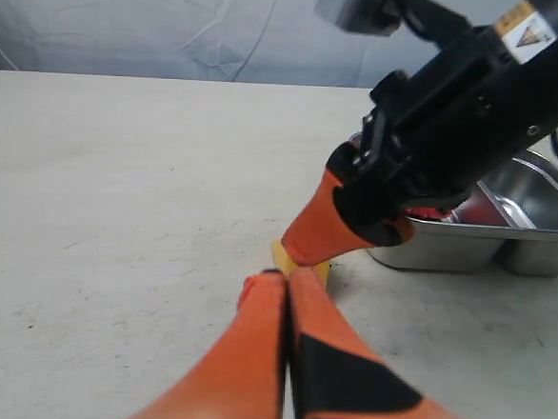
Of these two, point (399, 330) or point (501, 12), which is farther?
point (501, 12)

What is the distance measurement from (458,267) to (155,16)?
1.693 feet

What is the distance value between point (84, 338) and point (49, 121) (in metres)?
0.30

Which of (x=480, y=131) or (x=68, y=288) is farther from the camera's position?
(x=68, y=288)

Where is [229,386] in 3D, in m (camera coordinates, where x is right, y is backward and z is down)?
(-0.007, -0.071, 0.026)

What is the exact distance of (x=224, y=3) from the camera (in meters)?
0.66

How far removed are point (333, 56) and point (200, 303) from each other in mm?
530

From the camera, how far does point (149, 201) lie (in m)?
0.43

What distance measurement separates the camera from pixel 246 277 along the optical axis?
374 mm

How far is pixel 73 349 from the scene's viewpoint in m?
0.30

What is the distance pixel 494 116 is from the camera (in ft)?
0.68

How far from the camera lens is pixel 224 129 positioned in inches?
22.27

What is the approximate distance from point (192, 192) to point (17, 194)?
0.15m

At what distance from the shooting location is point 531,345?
364 millimetres

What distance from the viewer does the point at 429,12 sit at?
233 mm

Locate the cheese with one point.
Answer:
(280,255)

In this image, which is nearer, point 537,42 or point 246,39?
point 537,42

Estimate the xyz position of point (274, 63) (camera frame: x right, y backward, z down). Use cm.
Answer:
(-0.7, -73.3, -23.2)
